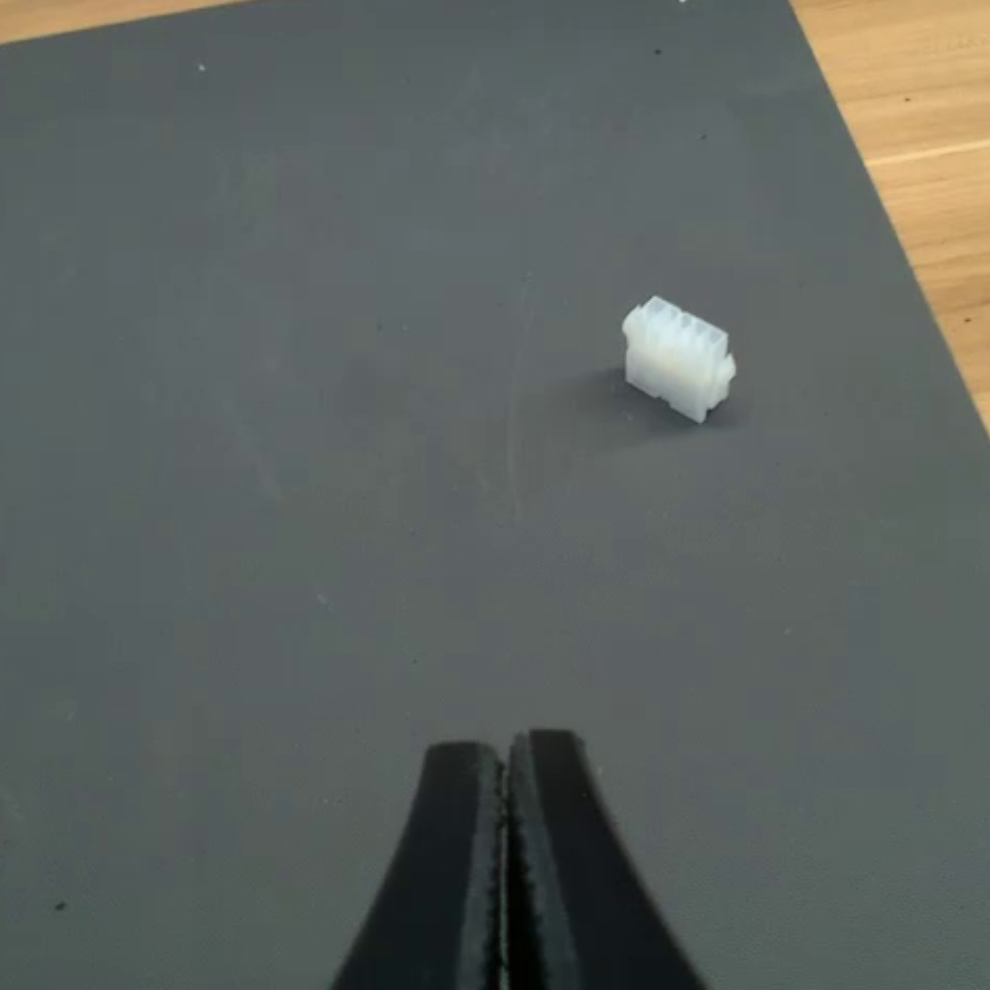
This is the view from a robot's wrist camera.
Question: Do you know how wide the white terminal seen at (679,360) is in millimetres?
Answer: Maybe 30 millimeters.

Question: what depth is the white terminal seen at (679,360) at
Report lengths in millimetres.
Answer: Estimated at 316 millimeters.

